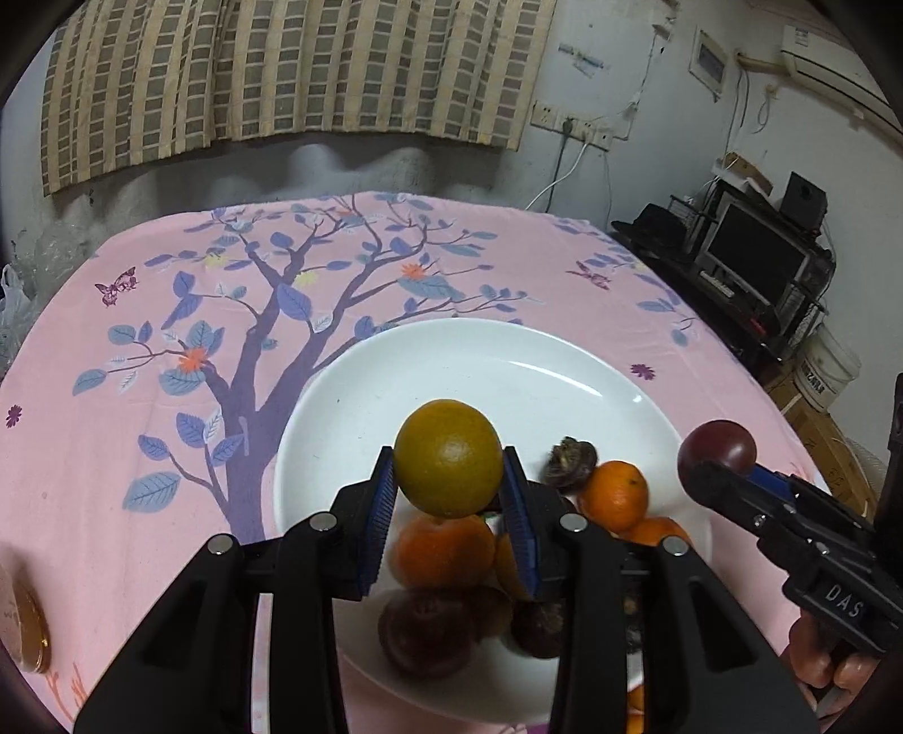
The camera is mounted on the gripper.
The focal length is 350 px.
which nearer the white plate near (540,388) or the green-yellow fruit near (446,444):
green-yellow fruit
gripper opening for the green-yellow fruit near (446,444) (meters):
0.034
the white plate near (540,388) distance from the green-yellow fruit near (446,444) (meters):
0.164
